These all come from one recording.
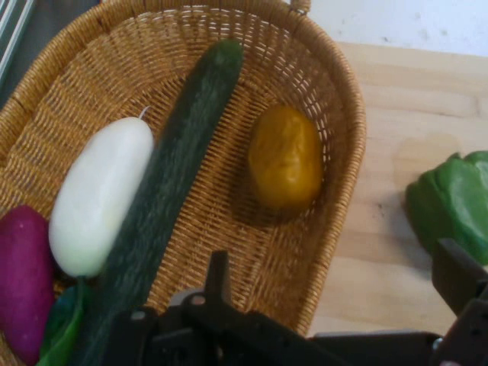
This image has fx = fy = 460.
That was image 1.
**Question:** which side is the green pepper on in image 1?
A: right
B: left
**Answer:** B

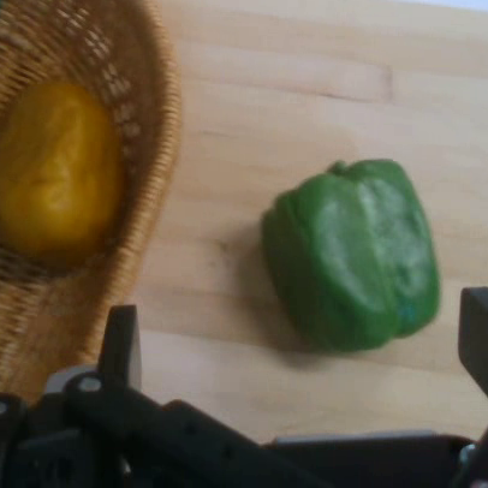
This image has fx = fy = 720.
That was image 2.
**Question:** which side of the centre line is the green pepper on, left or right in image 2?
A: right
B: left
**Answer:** A

